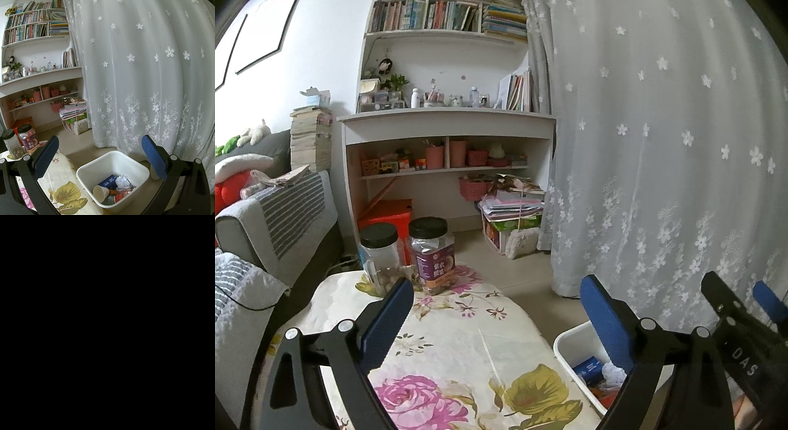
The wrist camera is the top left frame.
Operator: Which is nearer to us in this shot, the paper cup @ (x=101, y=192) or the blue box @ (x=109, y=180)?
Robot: the paper cup
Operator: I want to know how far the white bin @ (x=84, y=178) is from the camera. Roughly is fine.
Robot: roughly 36 cm
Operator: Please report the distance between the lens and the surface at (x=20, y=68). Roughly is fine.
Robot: roughly 88 cm
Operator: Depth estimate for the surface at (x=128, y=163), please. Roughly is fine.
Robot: roughly 40 cm
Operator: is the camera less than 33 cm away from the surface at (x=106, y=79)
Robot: no
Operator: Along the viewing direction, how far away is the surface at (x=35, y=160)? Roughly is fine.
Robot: roughly 6 cm
